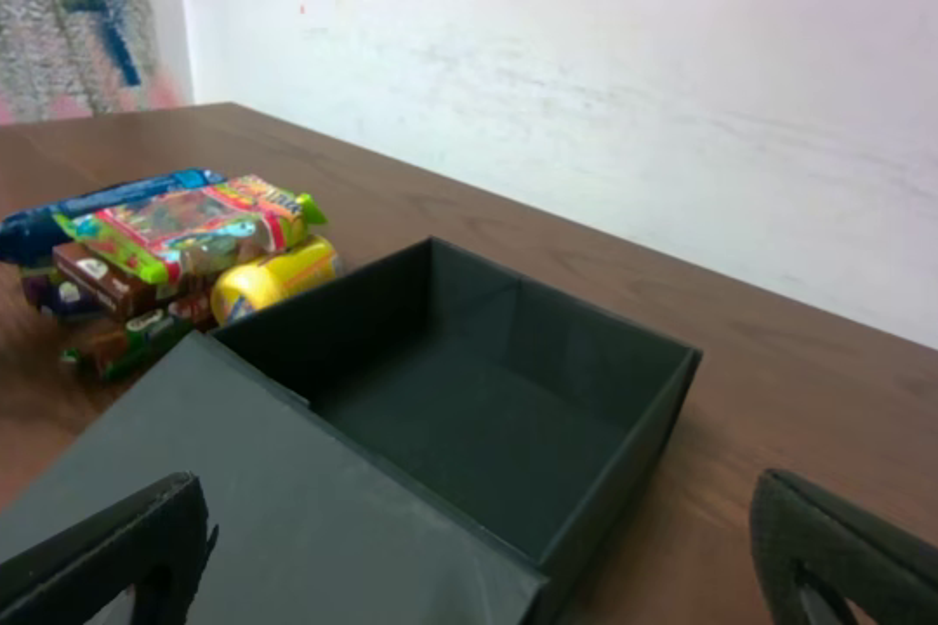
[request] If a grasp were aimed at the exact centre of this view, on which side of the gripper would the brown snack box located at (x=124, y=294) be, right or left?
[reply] left
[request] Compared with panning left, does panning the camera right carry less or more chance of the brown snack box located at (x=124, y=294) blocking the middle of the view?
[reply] less
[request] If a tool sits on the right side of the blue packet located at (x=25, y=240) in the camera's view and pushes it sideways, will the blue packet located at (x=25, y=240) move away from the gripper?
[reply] yes
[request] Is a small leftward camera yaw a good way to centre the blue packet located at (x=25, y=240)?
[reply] yes
